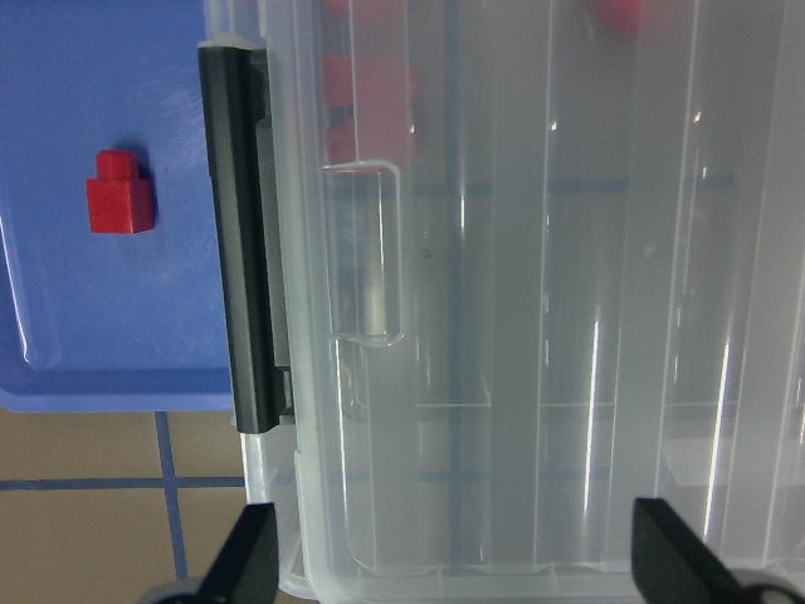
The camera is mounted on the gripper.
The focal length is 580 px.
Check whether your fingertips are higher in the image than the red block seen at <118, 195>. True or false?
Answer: False
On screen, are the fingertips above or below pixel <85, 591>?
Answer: Above
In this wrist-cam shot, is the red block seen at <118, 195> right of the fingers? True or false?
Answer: False
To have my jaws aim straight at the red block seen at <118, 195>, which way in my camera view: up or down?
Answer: Up
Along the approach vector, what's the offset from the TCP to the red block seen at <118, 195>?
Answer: 246mm
